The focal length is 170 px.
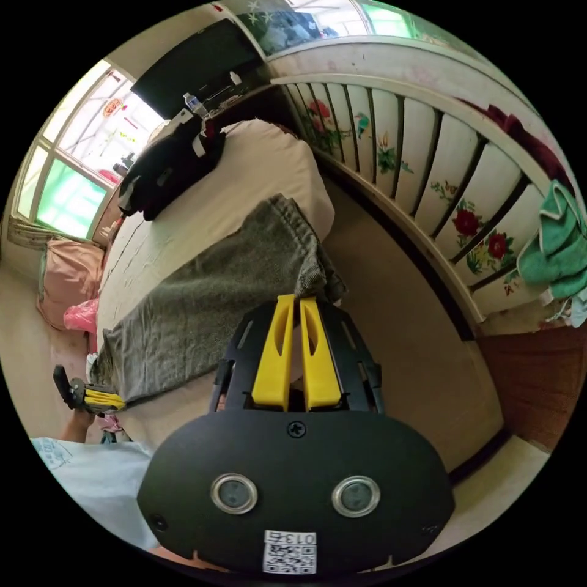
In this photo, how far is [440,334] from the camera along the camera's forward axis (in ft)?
2.352

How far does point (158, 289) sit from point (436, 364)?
1158 millimetres

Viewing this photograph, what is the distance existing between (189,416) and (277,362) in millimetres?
268

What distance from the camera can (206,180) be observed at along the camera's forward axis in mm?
347

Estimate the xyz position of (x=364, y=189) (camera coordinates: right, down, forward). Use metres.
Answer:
(0.381, -0.601, 0.782)

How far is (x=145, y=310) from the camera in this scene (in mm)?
253

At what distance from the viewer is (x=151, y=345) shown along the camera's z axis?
243 mm

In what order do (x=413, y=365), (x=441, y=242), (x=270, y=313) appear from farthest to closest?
(x=413, y=365) → (x=441, y=242) → (x=270, y=313)

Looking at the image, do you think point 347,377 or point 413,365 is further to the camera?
point 413,365

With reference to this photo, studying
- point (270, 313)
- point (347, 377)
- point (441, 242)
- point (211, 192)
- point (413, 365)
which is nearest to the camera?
point (347, 377)

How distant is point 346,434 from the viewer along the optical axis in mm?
42

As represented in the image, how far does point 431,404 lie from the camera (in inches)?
25.83

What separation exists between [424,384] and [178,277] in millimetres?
1116

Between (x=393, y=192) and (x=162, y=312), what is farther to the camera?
(x=393, y=192)

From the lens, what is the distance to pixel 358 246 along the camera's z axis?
0.970 m

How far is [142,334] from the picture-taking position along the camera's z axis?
25.5 cm

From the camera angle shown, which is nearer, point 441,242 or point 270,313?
point 270,313

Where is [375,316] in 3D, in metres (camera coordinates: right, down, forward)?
(0.435, 0.092, 0.870)

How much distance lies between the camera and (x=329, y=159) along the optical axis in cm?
84.5

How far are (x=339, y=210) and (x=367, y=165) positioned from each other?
1.511ft

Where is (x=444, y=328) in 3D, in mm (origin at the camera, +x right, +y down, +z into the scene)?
(809, 159, 713)

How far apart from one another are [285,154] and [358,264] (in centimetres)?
79.5

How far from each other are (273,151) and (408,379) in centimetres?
108.4
